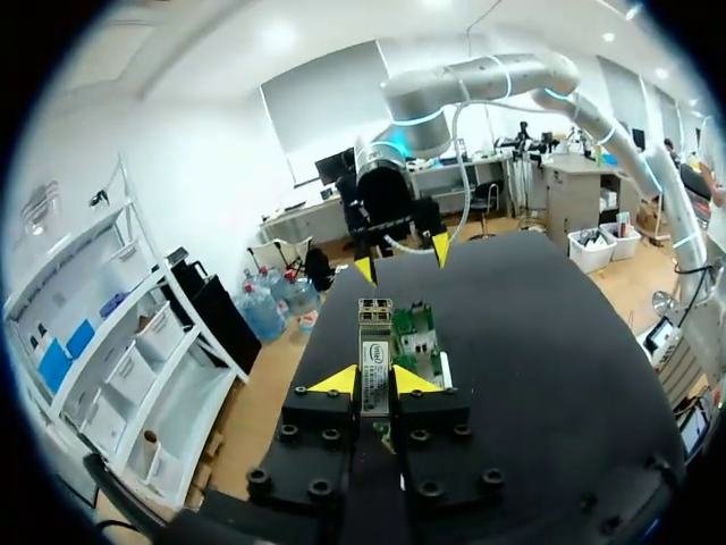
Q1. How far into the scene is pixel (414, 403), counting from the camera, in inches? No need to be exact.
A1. Close to 3in.

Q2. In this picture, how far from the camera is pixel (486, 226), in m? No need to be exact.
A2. Approximately 2.21m.

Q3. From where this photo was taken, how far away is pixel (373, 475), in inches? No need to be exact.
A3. About 10in from the camera.

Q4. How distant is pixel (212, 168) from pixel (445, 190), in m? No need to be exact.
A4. I get 2.60m.

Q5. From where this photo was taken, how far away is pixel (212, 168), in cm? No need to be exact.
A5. About 188cm.

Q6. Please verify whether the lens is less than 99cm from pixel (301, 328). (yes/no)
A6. no

